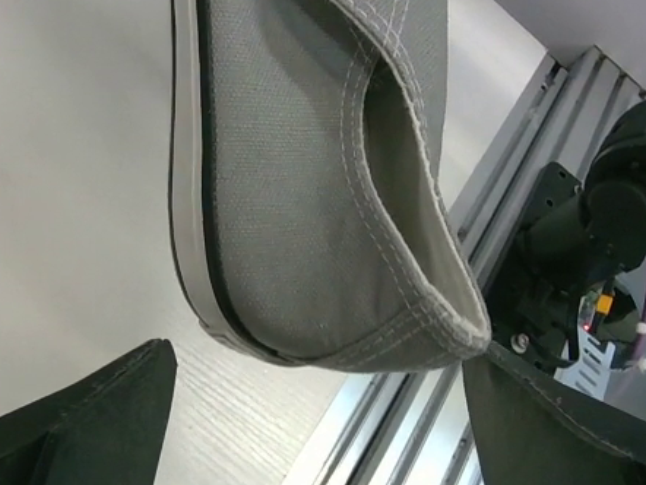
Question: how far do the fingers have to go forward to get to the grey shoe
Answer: 0.7 centimetres.

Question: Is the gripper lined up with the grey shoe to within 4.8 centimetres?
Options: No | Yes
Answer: Yes

